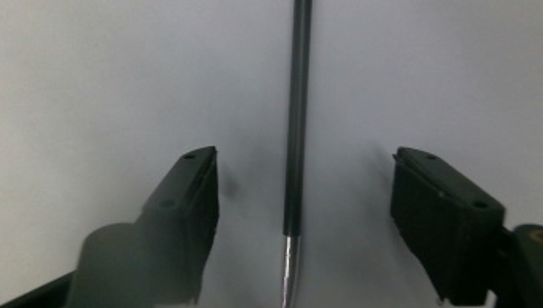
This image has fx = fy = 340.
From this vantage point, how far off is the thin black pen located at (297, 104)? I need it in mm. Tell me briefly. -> It's 112 millimetres away.
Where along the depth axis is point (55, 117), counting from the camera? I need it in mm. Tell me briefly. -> Depth: 115 millimetres.
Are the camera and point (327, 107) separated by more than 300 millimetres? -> No
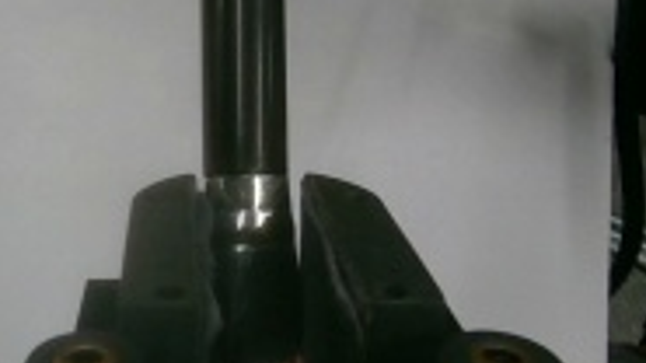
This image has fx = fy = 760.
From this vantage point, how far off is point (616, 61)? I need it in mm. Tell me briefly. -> It's 426 millimetres away.
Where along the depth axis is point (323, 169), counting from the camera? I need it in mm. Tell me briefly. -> Depth: 305 millimetres.
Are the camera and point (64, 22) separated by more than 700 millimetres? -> No
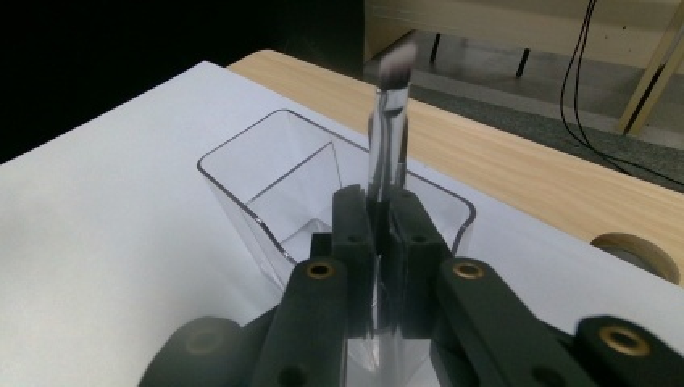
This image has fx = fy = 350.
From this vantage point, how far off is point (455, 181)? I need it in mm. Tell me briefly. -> It's 280 millimetres away.
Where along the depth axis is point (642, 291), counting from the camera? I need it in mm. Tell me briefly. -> Depth: 199 millimetres.
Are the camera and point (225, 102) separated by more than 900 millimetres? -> No
